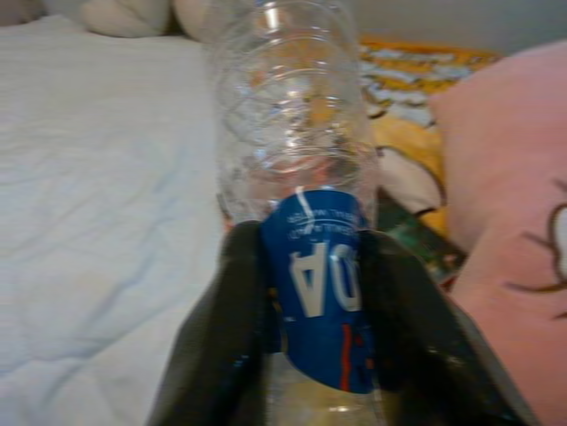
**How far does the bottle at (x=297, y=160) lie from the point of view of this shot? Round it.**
Around 11 cm.

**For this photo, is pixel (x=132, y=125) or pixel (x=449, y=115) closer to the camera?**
Pixel (x=449, y=115), it seems.

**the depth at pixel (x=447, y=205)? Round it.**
Depth: 28 cm.

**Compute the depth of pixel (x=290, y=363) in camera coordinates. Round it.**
Roughly 8 cm.

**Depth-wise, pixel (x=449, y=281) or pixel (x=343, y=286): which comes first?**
Pixel (x=343, y=286) sits closer.

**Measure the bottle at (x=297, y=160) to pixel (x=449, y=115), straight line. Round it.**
Around 30 cm.

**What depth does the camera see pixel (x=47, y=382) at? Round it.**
22 cm.

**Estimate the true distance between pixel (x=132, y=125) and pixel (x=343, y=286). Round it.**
About 49 cm, straight-line.

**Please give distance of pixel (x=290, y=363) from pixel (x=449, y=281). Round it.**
It comes to 16 cm.

